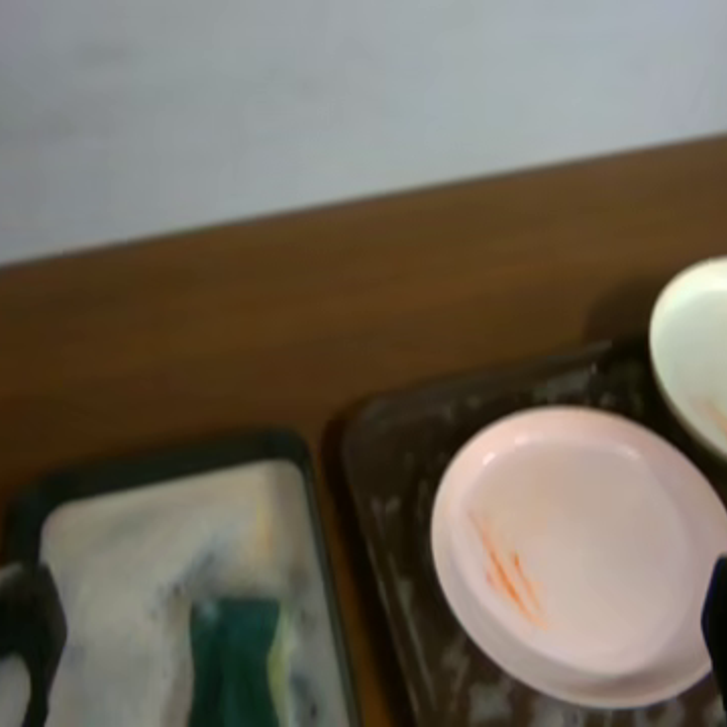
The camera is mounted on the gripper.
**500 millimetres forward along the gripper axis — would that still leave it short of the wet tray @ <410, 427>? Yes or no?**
no

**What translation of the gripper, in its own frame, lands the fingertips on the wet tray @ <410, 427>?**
right: 0.7 inches, down: 6.9 inches, forward: 13.2 inches

